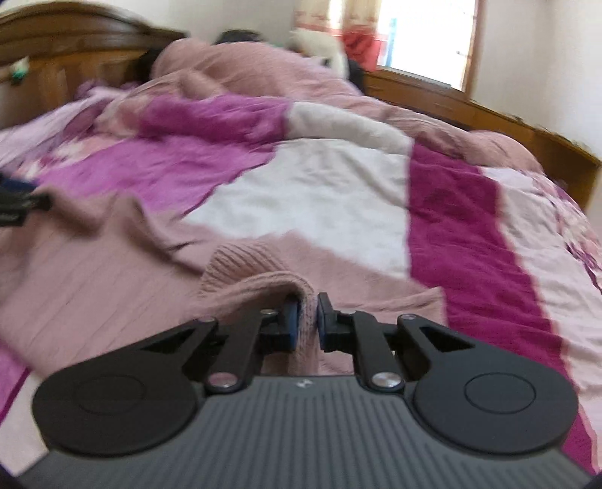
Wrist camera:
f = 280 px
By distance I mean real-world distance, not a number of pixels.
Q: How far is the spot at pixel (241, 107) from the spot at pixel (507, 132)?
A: The distance of the spot at pixel (241, 107) from the spot at pixel (507, 132) is about 211.2 centimetres.
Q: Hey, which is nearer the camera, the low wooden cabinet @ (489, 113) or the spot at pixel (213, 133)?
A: From the camera's viewpoint, the closer of the low wooden cabinet @ (489, 113) and the spot at pixel (213, 133) is the spot at pixel (213, 133).
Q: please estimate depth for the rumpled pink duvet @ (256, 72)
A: From the look of it, the rumpled pink duvet @ (256, 72) is 92.6 centimetres from the camera.
